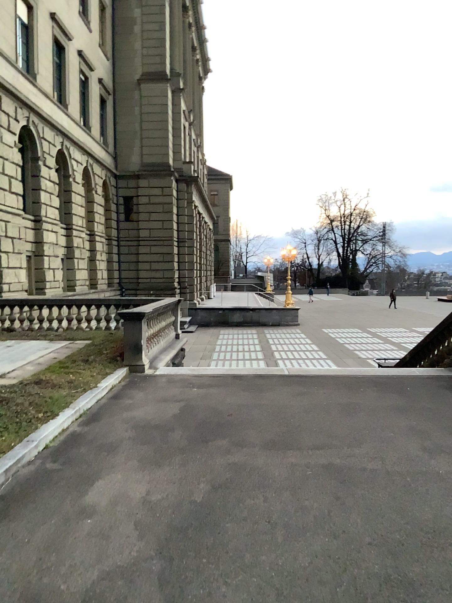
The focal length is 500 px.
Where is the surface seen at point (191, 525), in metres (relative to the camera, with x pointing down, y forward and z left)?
(1.51, 3.28, 0.23)

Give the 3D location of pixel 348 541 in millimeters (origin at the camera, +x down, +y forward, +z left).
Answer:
(1520, 3080, -760)

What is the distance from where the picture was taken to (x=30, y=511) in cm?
347

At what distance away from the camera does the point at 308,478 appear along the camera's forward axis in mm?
4062

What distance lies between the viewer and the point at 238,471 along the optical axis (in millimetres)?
4199

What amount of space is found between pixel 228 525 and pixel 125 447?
1749mm

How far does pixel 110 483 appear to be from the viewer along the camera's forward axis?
395 centimetres

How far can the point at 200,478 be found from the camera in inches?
159

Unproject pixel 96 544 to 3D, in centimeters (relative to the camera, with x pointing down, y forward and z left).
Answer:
(151, 303, 78)

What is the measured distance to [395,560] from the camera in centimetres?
289

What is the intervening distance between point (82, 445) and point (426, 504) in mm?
3058

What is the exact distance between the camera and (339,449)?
15.4 ft

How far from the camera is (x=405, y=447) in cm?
476

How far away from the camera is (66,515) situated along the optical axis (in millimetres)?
3402
